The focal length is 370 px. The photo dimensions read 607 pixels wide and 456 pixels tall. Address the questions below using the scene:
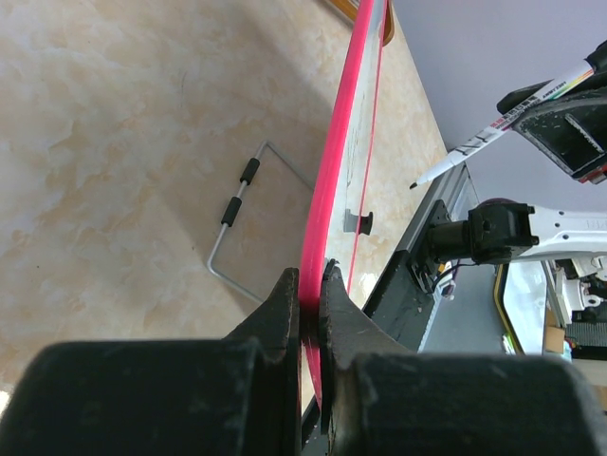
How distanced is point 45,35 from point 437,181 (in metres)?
0.64

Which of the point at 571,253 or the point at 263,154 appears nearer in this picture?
the point at 263,154

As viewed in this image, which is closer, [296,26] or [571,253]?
[296,26]

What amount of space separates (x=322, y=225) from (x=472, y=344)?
2.365 ft

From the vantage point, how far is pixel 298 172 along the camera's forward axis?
40.1cm

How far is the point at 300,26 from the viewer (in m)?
0.45

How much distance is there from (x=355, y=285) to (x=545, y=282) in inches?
40.08

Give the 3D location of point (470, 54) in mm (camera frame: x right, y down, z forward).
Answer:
(314, -336, 709)

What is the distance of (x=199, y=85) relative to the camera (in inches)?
12.59

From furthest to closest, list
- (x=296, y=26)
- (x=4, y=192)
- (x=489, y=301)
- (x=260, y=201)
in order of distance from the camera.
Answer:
(x=489, y=301), (x=296, y=26), (x=260, y=201), (x=4, y=192)

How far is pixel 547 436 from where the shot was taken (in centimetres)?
3.3

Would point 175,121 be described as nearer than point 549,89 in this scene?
No

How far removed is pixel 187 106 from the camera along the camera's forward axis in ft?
1.01

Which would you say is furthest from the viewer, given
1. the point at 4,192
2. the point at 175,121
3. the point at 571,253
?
the point at 571,253

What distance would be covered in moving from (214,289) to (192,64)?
0.633ft

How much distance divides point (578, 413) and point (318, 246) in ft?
0.26

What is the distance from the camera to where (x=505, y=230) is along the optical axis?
0.52m

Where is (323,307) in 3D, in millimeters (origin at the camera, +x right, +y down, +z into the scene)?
(4, 21, 99)

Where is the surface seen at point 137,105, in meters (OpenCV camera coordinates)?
(-0.127, -0.091, 0.274)

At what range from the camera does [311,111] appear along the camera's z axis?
1.435 ft

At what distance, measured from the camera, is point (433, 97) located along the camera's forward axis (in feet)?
2.56

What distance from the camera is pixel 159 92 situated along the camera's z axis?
290mm

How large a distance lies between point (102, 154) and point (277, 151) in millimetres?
173
